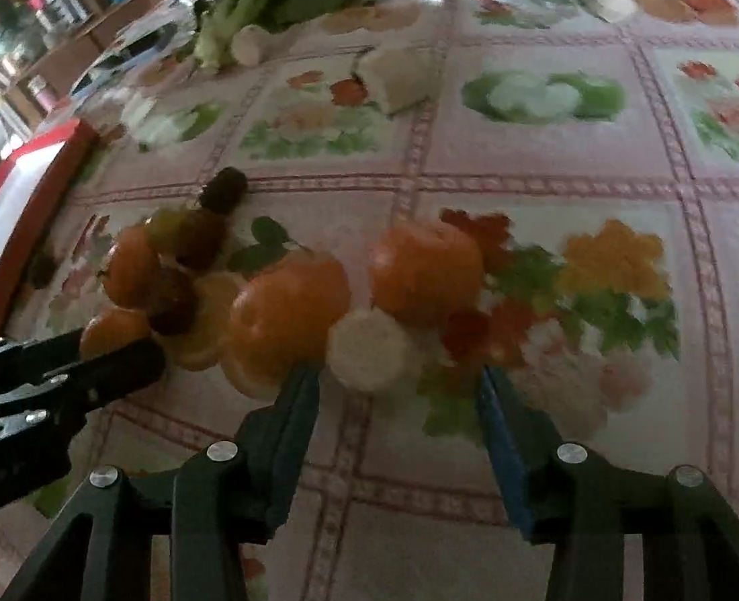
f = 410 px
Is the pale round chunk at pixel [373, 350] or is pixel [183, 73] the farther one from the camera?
The more distant is pixel [183, 73].
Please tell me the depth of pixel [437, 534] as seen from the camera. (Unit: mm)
It's about 110 mm away.
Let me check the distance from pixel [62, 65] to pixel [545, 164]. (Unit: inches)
It's about 70.3 in.
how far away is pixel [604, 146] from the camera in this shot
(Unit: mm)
The depth is 150 mm.
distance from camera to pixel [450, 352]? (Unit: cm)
I'd estimate 13.5 cm.
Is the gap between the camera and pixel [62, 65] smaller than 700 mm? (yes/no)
No
